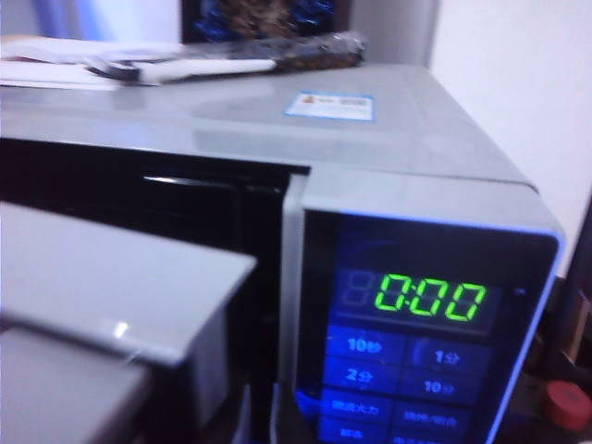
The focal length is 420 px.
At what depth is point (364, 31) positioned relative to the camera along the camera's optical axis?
64.2cm

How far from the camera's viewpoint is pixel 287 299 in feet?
0.478

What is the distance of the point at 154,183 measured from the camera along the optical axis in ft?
0.545

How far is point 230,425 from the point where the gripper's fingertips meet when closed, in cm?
1.6

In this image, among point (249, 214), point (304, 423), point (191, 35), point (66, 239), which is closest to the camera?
point (304, 423)

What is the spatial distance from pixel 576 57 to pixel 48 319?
0.533 metres

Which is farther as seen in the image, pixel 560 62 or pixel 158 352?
pixel 560 62

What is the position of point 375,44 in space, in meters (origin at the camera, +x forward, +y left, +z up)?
(0.648, -0.113, 0.270)

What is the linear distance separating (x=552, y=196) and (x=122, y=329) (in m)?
0.550

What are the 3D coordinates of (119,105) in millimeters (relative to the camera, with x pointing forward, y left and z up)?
(210, 90, 57)

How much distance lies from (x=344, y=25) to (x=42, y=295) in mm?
545

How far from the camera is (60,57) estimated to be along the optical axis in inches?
11.97

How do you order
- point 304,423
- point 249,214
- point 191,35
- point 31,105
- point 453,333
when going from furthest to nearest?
point 191,35 > point 31,105 > point 249,214 > point 453,333 > point 304,423

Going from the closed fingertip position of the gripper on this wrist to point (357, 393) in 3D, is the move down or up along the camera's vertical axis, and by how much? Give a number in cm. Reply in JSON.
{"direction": "down", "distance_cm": 2.8}

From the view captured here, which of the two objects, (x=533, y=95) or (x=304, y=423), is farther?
(x=533, y=95)

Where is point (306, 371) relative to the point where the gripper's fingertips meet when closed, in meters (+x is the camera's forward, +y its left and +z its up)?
(0.062, -0.011, -0.019)

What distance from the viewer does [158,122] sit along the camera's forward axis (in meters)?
0.189

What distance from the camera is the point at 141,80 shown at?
0.824ft

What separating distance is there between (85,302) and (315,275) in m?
0.069

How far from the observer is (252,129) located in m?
0.186

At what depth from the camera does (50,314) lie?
8.9 cm

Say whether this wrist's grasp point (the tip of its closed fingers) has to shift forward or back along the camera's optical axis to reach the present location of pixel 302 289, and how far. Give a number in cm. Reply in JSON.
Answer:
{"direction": "forward", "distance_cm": 4.6}

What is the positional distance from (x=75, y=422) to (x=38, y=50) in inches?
13.35

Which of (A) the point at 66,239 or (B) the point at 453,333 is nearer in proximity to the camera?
(A) the point at 66,239

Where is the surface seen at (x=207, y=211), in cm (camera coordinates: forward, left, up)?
(16.9, 3.8, 0.4)

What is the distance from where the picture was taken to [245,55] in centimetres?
30.4
